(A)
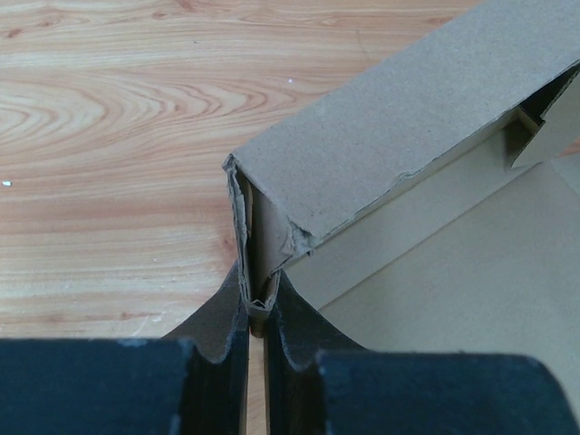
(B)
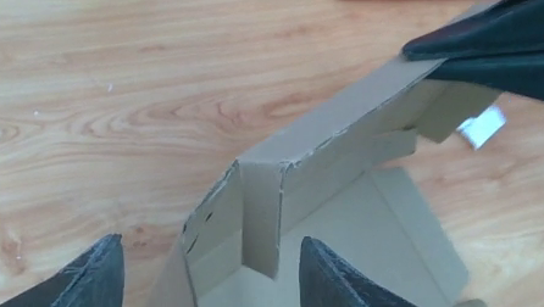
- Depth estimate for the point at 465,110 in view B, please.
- 14.1 inches, roughly.
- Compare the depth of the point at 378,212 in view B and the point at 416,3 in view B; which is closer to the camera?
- It's the point at 378,212 in view B.
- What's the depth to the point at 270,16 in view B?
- Maybe 20.8 inches.
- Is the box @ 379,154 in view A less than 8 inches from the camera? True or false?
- True.
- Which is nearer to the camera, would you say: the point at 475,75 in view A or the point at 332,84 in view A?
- The point at 475,75 in view A is closest.
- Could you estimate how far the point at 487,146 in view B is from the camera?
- 20.9 inches, roughly.
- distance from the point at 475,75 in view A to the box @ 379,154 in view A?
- My estimate is 1.3 inches.
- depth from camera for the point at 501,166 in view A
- About 9.6 inches from the camera.
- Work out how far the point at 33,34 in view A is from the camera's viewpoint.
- Approximately 9.7 inches.
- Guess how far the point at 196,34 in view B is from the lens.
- Close to 19.3 inches.
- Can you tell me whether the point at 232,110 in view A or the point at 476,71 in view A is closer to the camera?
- The nearer one is the point at 476,71 in view A.
